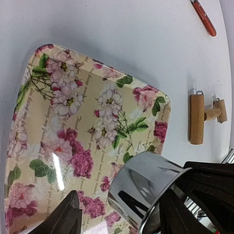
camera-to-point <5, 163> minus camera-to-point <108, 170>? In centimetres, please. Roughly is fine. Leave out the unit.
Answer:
-7
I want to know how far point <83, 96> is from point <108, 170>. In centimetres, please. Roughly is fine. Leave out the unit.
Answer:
10
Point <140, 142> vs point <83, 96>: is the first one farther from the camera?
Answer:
yes
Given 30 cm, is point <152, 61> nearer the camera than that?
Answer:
yes
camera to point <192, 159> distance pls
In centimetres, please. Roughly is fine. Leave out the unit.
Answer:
36
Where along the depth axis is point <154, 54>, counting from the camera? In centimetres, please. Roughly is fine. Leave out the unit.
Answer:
25
